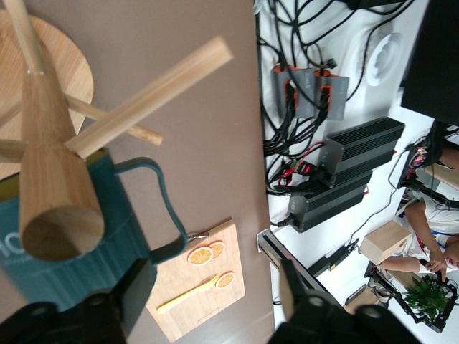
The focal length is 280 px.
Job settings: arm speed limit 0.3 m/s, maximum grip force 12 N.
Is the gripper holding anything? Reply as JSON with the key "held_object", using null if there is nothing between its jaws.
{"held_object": null}

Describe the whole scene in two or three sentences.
On a brown surface there is a wooden stand with pegs, a teal container with a loop handle, and a wooden board holding orange slices and a yellow utensil. Beside it is a white area with black finned boxes and many tangled cables. A person and a green plant are partly visible at the right, and dark gripper jaws show along the bottom edge.

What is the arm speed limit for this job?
0.3 m/s

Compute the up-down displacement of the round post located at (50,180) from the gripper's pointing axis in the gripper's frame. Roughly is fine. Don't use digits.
Sixty-six millimetres up.

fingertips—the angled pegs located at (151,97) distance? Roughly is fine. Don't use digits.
One hundred eleven millimetres.

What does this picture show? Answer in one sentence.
A wooden peg stand, a teal container with a loop handle and a small board with orange slices sit on a brown surface, next to an area of black electronics and cables.

